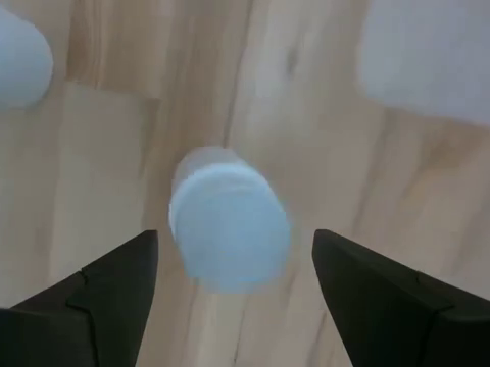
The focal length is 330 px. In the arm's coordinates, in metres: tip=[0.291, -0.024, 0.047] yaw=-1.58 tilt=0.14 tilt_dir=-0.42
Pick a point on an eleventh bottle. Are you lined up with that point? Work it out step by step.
Eleventh bottle: at (229, 216)
Spot straight below the gripper: (237, 241)
Error right in the image ≈ -0.004 m
Error up in the image ≈ 0.013 m
Image right, in the arm's axes = (cos(yaw), sin(yaw)) = (cos(-1.58), sin(-1.58)) = (-0.009, -1.000)
Image up, in the arm's axes = (-sin(yaw), cos(yaw)) = (1.000, -0.009)
Move = error right × image right + error up × image up = -0.004 × (-0.009, -1.000) + 0.013 × (1.000, -0.009) = (0.013, 0.004) m
Goal = tip + move = (0.291, -0.024) + (0.013, 0.004) = (0.304, -0.020) m
Length of the move = √(0.013² + 0.004²) = 0.014 m
Lined up (within 0.02 m)? 0.014 < 0.02, so yes
